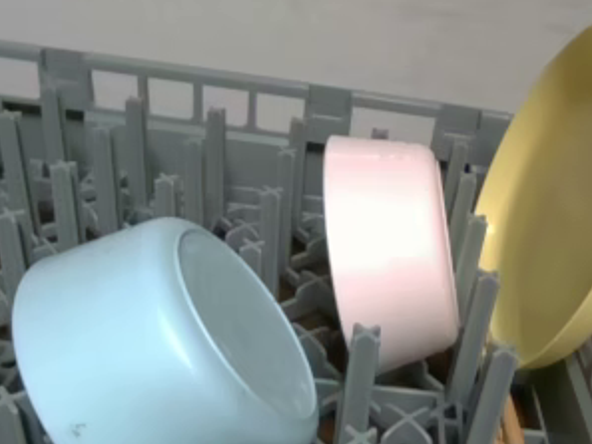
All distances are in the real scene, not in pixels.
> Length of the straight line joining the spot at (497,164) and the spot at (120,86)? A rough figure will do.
Somewhere around 12 inches.
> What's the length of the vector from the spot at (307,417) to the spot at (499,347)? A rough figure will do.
approx 3 inches
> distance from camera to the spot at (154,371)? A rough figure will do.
I'd say 8 inches.
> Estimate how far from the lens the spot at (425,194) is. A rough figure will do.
Maybe 12 inches.
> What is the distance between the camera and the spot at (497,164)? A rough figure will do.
The spot at (497,164) sits about 15 inches away.
